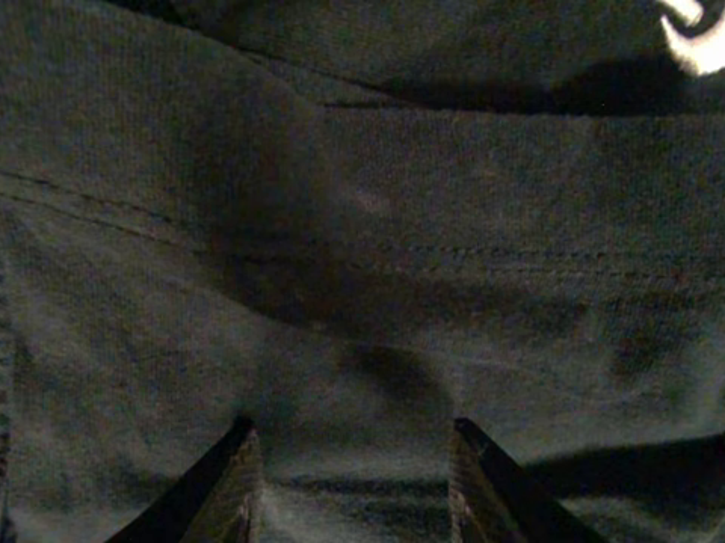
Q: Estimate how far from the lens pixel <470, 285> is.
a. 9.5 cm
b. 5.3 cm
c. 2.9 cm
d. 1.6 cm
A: a
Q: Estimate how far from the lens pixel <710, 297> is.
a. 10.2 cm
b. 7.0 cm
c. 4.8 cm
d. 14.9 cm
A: a
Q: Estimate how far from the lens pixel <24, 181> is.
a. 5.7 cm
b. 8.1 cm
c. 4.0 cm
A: b
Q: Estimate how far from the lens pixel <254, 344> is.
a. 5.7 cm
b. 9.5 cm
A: b
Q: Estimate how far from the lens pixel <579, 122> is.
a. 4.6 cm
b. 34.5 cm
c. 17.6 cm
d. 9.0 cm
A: d
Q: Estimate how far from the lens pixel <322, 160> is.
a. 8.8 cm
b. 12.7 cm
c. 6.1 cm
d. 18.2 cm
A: a
